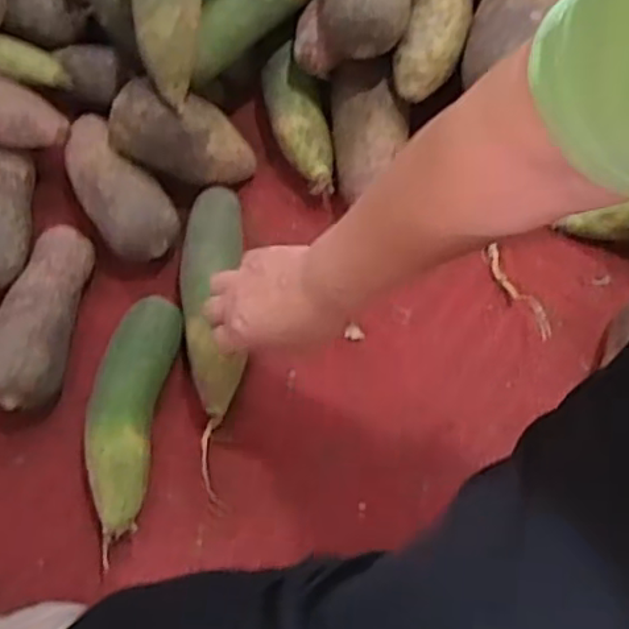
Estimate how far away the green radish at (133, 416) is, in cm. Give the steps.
Edges: (166, 298), (104, 570)
Physical span ~ 23.7 cm
Span in pixels = sqrt((166 - 104)**2 + (570 - 298)**2) = 279 px
Focal length ~ 740 px
Distance from the camera = focal length * physical span / span in pixels = 740 * 23.7 / 279 = 62.9 cm
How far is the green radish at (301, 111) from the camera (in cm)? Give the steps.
Edges: (275, 51), (325, 200)
Physical span ~ 14.9 cm
Span in pixels = sqrt((325 - 275)**2 + (200 - 51)**2) = 157 px
Distance from the camera = focal length * physical span / span in pixels = 740 * 14.9 / 157 = 70.2 cm
